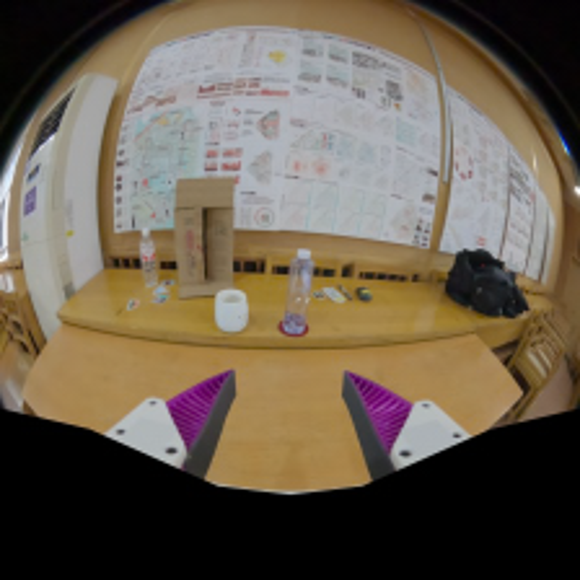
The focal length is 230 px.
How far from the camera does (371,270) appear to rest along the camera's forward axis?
1.091m

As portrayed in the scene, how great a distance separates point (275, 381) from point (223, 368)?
0.138 m

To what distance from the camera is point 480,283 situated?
2.603ft

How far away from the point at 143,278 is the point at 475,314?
62.28 inches

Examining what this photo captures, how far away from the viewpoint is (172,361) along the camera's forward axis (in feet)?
1.739

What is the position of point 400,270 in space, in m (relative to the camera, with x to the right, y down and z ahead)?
(0.593, -0.101, 1.123)

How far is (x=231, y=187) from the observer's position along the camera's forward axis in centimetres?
71.9

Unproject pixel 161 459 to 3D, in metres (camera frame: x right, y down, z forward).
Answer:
(-0.047, 0.062, 0.053)

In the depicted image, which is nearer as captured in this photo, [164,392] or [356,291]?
[164,392]

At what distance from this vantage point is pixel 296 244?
102.5cm

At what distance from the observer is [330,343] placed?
2.132ft

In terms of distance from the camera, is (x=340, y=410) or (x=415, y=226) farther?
(x=415, y=226)

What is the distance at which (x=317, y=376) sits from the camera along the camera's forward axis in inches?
21.84

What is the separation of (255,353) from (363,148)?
0.940m

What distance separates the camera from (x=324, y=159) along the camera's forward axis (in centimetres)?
85.1

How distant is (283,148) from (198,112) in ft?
1.424

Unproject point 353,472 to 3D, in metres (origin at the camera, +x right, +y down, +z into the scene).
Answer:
(0.121, 0.353, 0.311)

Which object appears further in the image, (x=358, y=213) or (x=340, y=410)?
(x=358, y=213)

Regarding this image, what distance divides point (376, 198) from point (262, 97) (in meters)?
0.700

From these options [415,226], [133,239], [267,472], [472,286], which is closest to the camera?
[267,472]

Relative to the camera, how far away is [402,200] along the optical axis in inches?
37.55

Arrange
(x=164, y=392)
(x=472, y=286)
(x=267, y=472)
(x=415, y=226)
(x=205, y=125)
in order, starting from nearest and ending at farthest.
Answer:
(x=267, y=472) → (x=164, y=392) → (x=205, y=125) → (x=472, y=286) → (x=415, y=226)

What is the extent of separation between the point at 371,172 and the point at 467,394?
971mm
